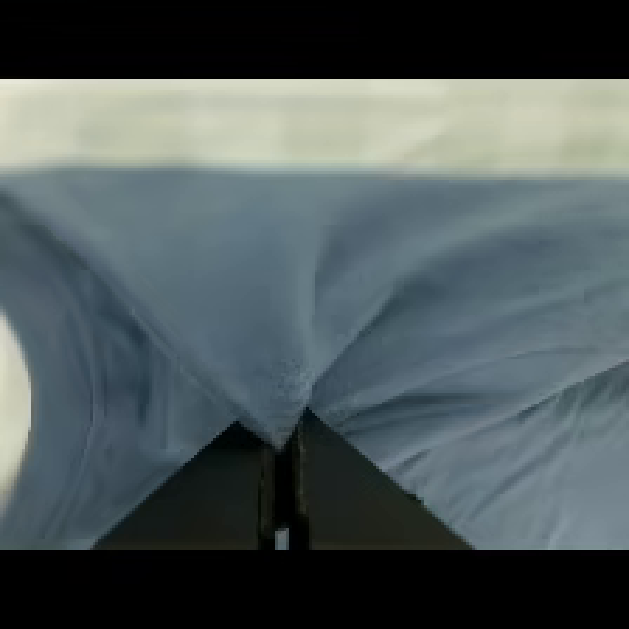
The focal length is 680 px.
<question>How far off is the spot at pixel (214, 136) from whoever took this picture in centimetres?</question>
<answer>25.0</answer>
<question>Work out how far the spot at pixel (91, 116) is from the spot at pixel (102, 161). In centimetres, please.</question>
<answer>1.5</answer>
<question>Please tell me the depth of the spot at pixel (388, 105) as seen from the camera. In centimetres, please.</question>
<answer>28.1</answer>
